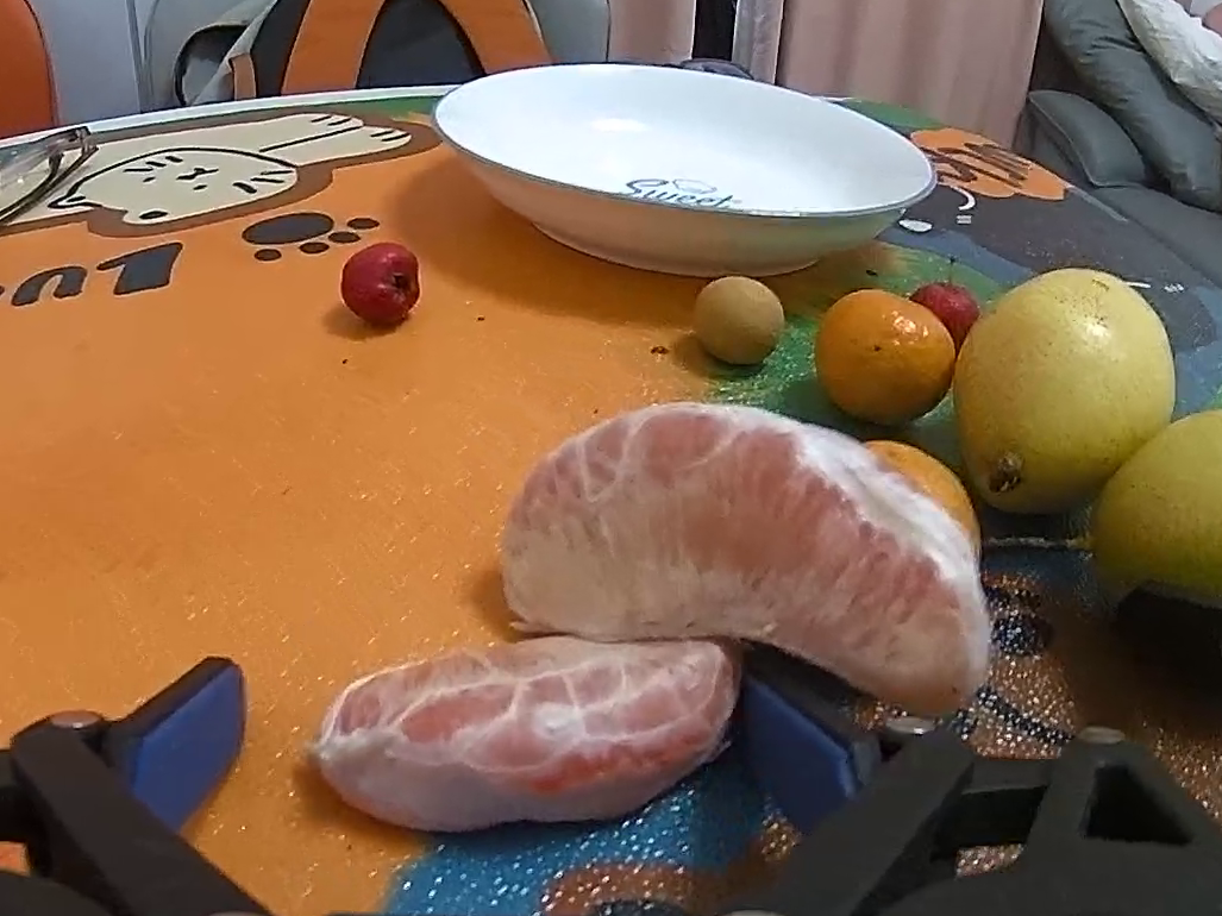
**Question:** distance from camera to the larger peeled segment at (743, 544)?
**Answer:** ~14.4 centimetres

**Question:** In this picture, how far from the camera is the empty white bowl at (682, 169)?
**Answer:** ~37.6 centimetres

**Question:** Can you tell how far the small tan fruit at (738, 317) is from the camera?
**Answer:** ~24.3 centimetres

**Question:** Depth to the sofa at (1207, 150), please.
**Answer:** ~139.1 centimetres

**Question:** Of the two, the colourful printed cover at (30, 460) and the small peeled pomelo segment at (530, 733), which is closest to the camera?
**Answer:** The small peeled pomelo segment

